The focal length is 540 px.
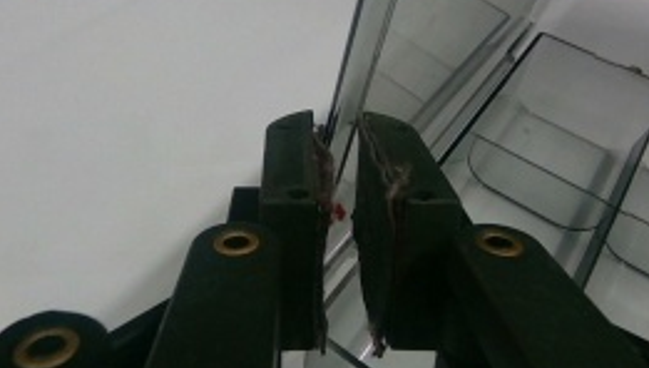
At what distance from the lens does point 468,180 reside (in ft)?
0.80

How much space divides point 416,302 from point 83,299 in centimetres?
15.5

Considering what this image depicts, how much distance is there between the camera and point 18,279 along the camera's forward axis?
7.79 inches

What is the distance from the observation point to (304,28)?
1.016ft

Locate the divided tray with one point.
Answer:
(630, 167)

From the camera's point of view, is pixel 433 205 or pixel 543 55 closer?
pixel 433 205

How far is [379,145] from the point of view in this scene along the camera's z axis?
3.68 inches

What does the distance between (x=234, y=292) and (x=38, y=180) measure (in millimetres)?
199

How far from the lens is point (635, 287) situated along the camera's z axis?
0.22 meters

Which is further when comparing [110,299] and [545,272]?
[110,299]

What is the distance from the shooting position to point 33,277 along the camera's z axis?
0.653 feet

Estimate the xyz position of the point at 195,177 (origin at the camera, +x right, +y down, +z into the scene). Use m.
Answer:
(-0.057, -0.003, 0.235)

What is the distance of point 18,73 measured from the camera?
0.27 metres

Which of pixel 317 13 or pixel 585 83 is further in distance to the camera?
pixel 317 13

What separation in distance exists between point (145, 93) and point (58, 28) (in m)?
0.08

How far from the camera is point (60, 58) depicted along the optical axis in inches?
10.83

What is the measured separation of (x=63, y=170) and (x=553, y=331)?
0.728 ft

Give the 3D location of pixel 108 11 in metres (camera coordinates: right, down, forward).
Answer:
(-0.129, -0.103, 0.304)
